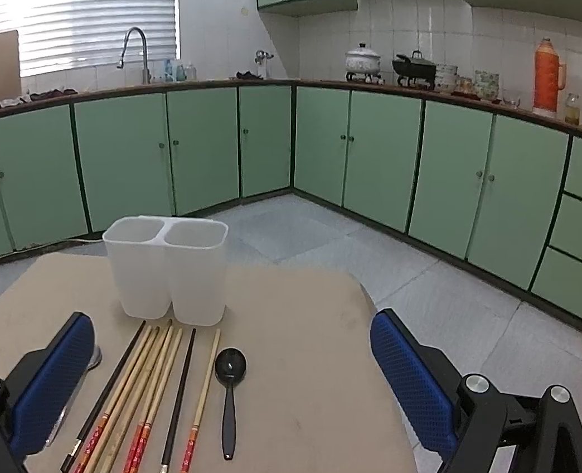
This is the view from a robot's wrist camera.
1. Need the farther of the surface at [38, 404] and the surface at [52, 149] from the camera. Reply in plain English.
The surface at [52, 149] sits farther back.
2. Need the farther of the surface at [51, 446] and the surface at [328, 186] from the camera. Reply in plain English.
The surface at [328, 186] sits farther back.
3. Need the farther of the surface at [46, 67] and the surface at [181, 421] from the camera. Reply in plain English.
The surface at [46, 67] sits farther back.
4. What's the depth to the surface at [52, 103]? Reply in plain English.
It's about 118 cm away.
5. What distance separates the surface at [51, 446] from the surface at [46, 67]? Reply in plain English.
That's roughly 210 cm.
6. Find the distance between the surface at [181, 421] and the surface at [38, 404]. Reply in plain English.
That's roughly 26 cm.
